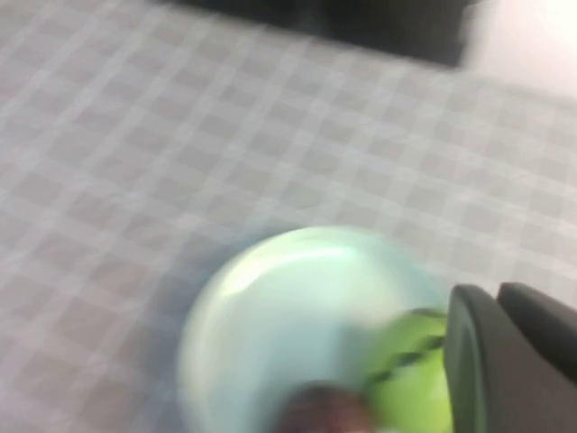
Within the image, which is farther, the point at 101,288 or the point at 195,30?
the point at 195,30

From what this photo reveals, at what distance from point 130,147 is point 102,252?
100 mm

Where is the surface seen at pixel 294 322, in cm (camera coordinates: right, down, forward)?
(0.9, 6.8, 37.0)

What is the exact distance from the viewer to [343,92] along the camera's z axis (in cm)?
51.9

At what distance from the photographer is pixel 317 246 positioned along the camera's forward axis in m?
0.39

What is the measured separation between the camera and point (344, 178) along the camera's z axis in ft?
1.51

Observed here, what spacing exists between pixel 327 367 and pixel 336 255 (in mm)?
81

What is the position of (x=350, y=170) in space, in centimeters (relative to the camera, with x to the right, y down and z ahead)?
(6.0, -4.5, 46.6)

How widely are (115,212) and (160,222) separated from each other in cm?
3.6

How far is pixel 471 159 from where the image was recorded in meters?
0.49

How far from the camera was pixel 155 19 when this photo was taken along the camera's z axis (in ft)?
1.78

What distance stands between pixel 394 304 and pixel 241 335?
0.11m

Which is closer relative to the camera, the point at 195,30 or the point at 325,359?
the point at 325,359

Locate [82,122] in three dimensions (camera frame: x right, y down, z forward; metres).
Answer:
(-0.170, -0.086, 0.467)

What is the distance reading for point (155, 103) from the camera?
484 mm

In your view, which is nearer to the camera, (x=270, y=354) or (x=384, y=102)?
(x=270, y=354)

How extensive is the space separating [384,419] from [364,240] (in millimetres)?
132

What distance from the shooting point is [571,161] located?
501 millimetres

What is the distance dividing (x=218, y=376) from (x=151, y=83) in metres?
0.28

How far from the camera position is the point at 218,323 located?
35.9 centimetres

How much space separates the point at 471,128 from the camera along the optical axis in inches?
20.10
